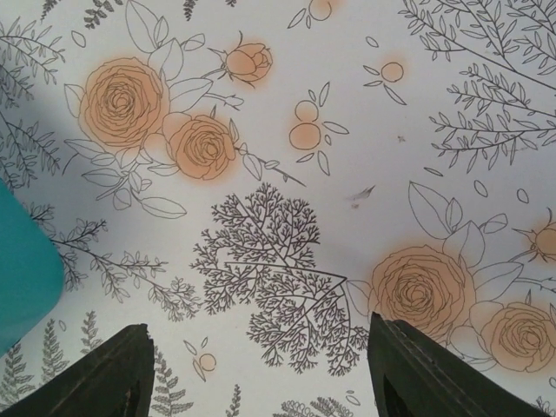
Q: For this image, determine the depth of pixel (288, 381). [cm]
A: 15.3 centimetres.
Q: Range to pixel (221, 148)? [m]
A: 0.155 metres.
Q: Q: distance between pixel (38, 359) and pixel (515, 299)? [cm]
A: 20.3 centimetres.
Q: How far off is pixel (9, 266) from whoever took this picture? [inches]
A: 5.2 inches.
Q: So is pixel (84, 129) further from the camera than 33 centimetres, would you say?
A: No.
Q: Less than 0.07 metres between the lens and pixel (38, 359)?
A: No.
